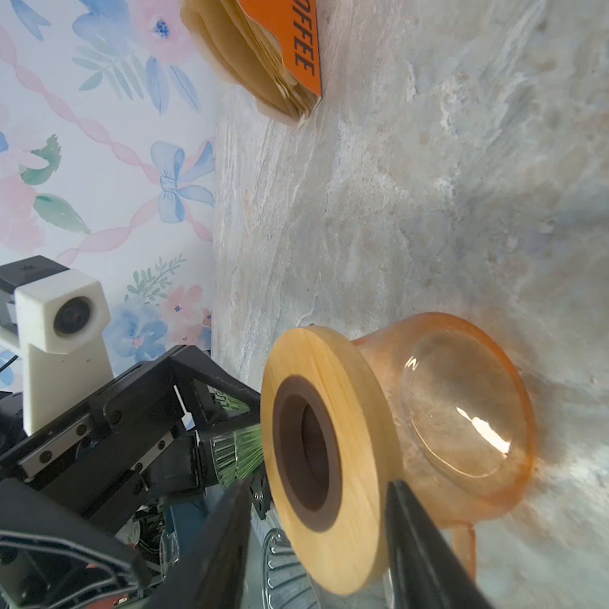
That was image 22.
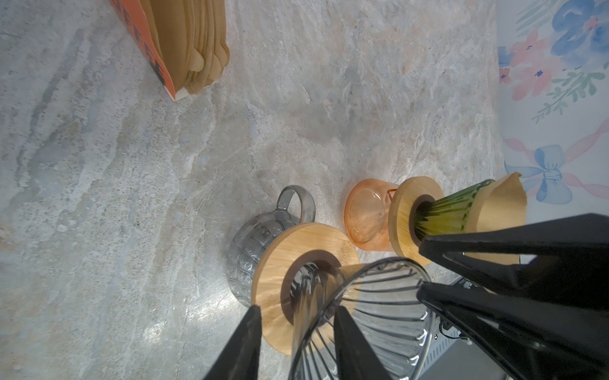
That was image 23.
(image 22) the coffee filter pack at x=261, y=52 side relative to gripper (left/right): Left
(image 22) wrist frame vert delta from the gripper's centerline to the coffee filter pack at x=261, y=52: 0.137 m up
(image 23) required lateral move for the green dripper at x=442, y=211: Right
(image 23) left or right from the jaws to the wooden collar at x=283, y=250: Left
